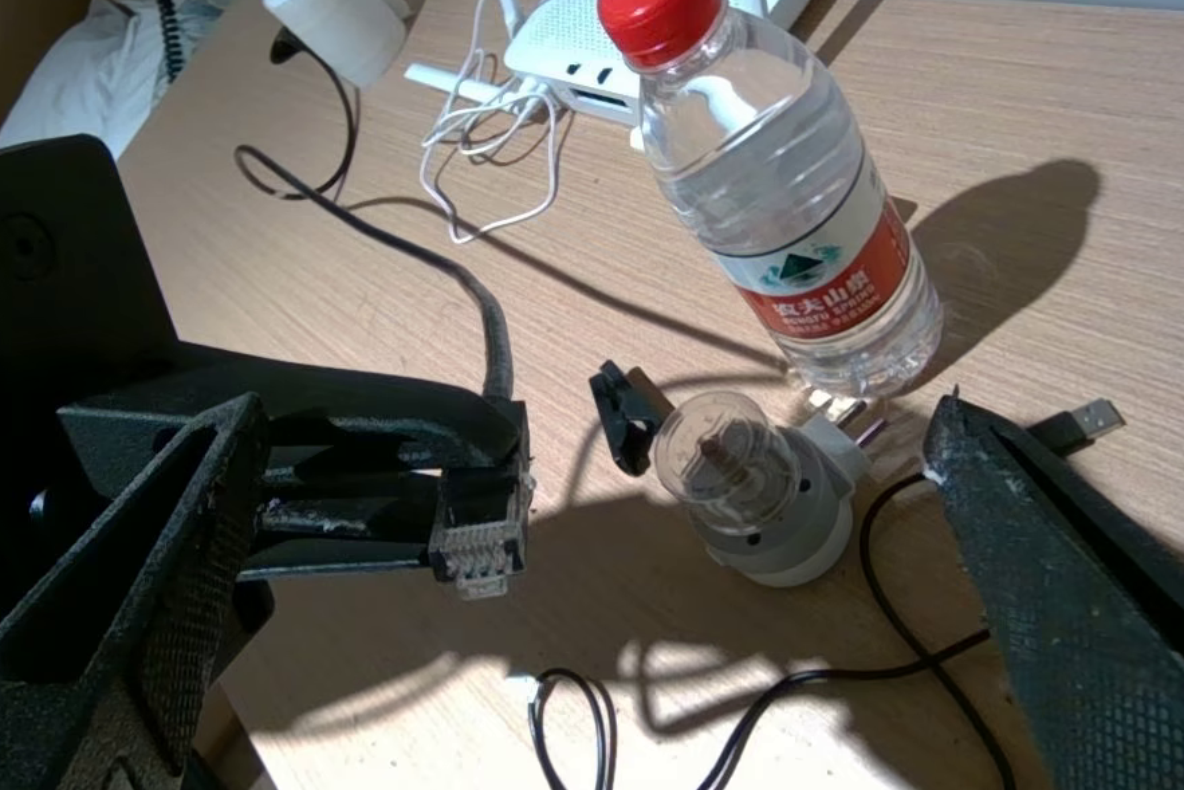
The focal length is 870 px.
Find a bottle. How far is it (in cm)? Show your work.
Position in the image: (750, 136)
Endpoints: (678, 215), (857, 130)
Size in pixels = √((857 - 678)² + (215 - 130)²) = 198 px
Physical size ≈ 6.0 cm
Depth = focal length · physical size / size in pixels = 870 · 6.0 / 198 = 26.4 cm
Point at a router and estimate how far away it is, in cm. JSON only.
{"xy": [565, 52], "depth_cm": 55.9}
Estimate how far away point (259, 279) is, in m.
0.74
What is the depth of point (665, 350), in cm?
44.8
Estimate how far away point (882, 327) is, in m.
0.33
